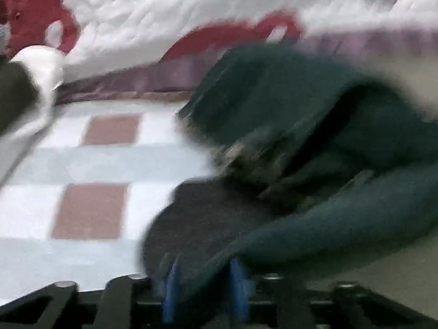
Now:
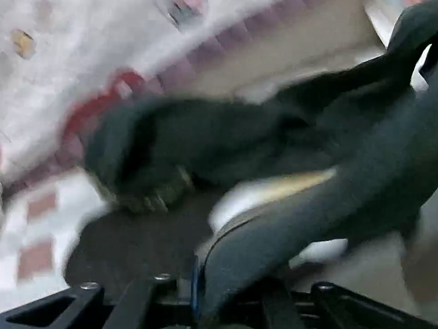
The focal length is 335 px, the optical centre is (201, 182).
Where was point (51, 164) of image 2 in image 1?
[138, 79]
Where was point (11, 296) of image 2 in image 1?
[36, 253]
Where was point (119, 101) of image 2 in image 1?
[262, 44]
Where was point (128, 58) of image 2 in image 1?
[300, 2]
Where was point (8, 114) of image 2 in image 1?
out of view
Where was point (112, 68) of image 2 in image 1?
[277, 3]
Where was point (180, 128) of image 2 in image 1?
[377, 125]
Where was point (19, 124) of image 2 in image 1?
[123, 13]
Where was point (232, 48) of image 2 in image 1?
[407, 53]
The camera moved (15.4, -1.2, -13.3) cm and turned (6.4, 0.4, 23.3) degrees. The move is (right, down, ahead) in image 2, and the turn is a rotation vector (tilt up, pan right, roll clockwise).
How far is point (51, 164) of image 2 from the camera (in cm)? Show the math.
Match in image 1: (138, 79)
Lens distortion: too large to triangulate
Depth by eye ~ 58.9 cm
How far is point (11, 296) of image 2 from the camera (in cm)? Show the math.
Match in image 1: (36, 253)
Lens distortion: too large to triangulate
Depth by eye ~ 38.0 cm
